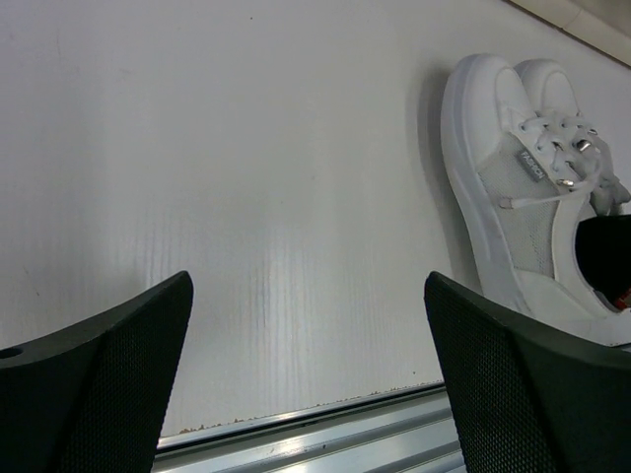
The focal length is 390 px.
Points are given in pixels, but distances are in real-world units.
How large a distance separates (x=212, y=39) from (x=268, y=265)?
158 mm

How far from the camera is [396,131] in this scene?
331mm

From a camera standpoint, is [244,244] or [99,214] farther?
[244,244]

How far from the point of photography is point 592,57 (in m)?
0.514

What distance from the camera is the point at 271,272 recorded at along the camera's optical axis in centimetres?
26.5

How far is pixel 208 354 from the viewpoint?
0.240 meters

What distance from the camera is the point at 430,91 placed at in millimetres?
356

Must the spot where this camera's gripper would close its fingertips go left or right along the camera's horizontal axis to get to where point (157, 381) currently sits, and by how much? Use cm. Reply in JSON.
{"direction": "left", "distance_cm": 4.5}

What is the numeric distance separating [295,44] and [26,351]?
0.275 meters

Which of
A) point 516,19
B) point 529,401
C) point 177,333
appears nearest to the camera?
point 529,401

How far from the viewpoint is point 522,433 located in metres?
0.083

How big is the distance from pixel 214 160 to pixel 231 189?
2.2cm

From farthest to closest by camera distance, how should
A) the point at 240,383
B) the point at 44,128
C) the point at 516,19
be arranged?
the point at 516,19, the point at 240,383, the point at 44,128

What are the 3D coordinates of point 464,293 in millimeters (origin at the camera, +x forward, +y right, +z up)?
(123, 47, -17)

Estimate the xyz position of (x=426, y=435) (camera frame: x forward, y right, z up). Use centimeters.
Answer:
(31.7, 9.1, -16.2)

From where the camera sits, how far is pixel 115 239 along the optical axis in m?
0.221

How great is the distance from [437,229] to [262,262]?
0.547 feet

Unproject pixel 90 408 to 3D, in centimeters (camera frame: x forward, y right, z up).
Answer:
(8.2, -4.8, -3.6)

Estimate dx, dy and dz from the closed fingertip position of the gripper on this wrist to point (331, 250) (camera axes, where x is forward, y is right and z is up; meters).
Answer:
(0.140, 0.015, 0.009)

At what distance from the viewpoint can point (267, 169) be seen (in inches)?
10.65

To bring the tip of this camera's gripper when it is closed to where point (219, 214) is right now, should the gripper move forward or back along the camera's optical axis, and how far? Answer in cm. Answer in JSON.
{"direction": "forward", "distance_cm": 10.2}

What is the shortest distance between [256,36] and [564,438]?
28.8 cm

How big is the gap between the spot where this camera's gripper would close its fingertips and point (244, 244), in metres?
0.117

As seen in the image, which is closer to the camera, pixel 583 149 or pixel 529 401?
pixel 529 401

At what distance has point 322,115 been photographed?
29.7 centimetres

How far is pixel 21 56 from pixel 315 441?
0.295 meters

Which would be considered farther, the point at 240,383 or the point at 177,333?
the point at 240,383
